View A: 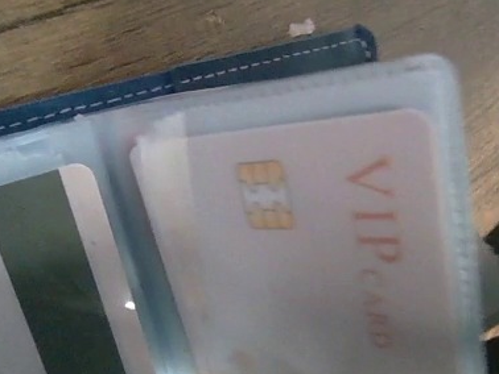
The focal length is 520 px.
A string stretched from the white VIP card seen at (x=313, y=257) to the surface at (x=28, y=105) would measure 2 inches.
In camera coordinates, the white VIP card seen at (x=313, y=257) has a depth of 3 inches.
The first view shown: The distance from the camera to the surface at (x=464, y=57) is 7 inches.
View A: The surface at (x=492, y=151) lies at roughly 7 inches from the camera.
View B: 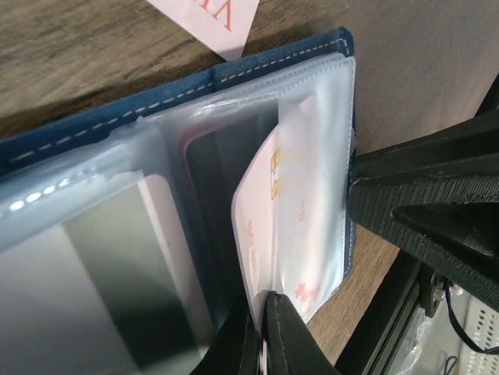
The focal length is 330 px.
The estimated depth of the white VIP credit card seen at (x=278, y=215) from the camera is 4 inches.
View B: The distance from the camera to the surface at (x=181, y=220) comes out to 3 inches.
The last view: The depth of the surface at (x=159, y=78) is 3 inches.
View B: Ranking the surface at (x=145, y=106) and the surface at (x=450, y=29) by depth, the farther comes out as the surface at (x=450, y=29).
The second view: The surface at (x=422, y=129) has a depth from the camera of 8 inches.
